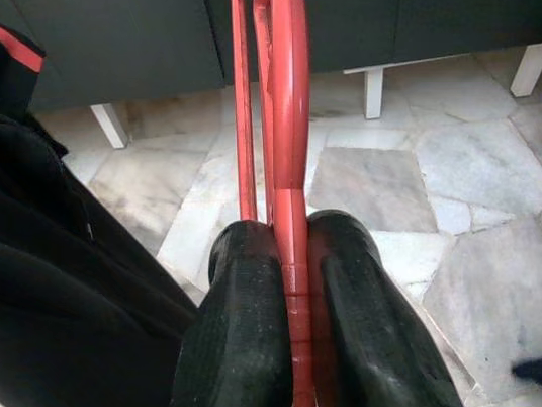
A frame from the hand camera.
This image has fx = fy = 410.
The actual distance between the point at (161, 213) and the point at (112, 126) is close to 0.316 m.
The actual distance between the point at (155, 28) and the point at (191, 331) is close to 0.899 m.
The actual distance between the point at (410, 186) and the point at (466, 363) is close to 0.404 m.
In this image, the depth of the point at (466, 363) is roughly 0.705 m.
